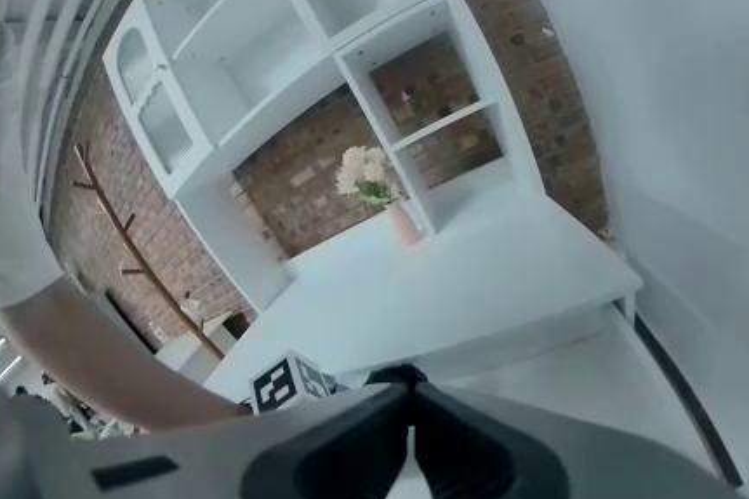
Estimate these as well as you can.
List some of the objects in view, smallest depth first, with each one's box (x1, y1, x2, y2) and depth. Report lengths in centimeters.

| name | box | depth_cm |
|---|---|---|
| white flower bouquet | [337, 146, 400, 205] | 57.5 |
| pink vase | [386, 202, 422, 247] | 70.3 |

